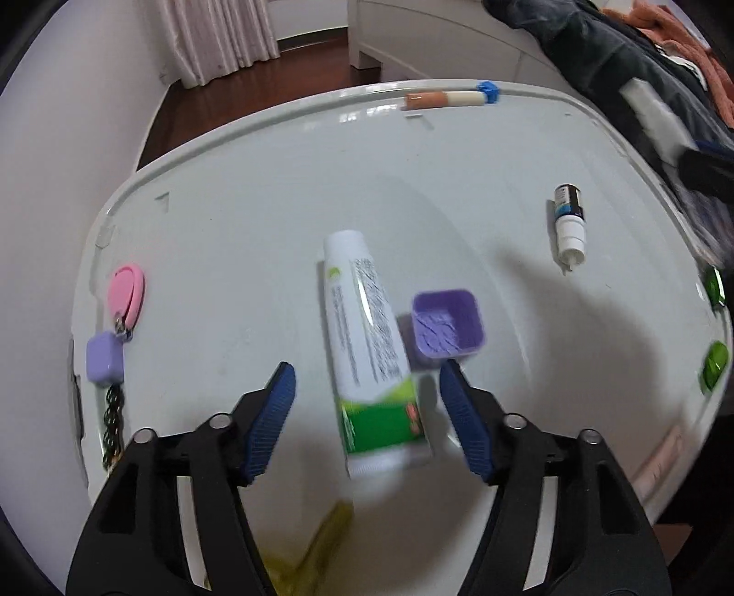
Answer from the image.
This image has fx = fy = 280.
Measured from the camera, the pink tag at (125,293) is one hundred thirty-two millimetres away.
From the camera's viewpoint, the closer of the spot at pixel (338,508) and the spot at pixel (171,236) is the spot at pixel (338,508).
Along the camera's viewing axis, the spot at pixel (147,355) is one hundred twenty-nine millimetres out.
The spot at pixel (414,282) is at a depth of one hundred forty-six millimetres.
The distance between the lens and the blue block at (488,92) is two hundred fifteen millimetres.
The actual distance between the spot at pixel (147,355) and the white table at (275,206) is close to one hundred twenty-five millimetres.
From the viewpoint of this photo, the small purple square cup at (447,328) is one hundred twenty-six millimetres away.
Of the white table at (275,206) and the spot at pixel (491,356), the lower depth value goes to the spot at pixel (491,356).
